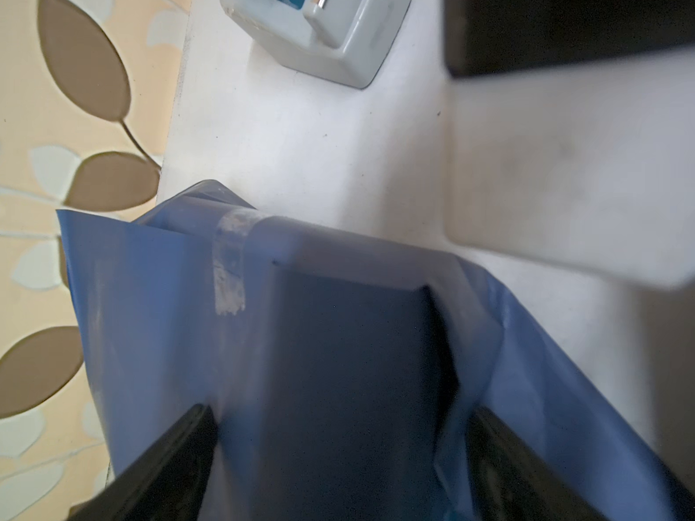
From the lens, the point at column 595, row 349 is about 0.095 m away.
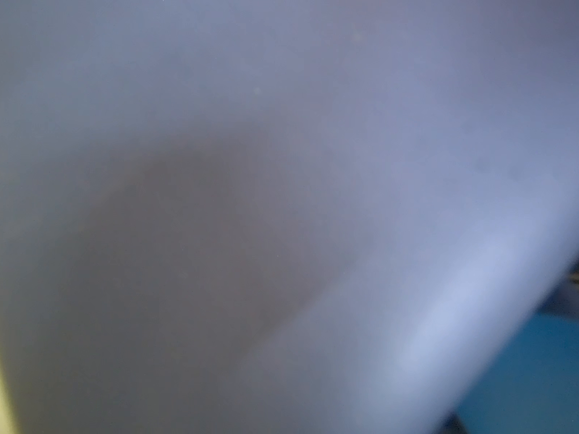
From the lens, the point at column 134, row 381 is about 0.055 m away.
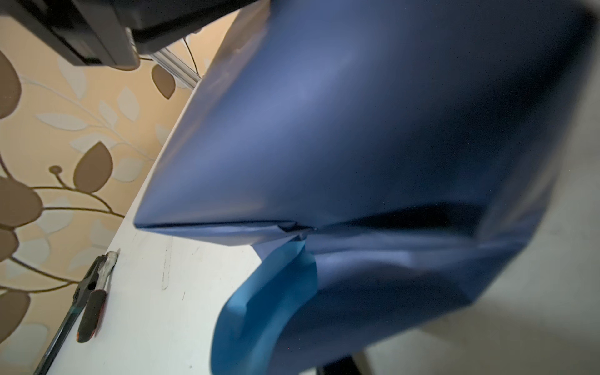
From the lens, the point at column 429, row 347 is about 0.074 m away.
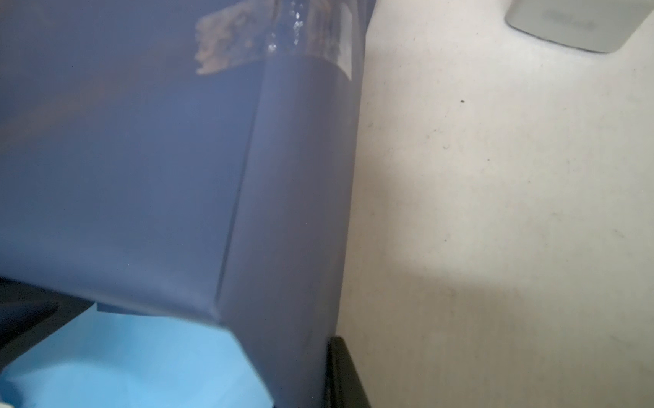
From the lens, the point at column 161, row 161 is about 0.056 m away.
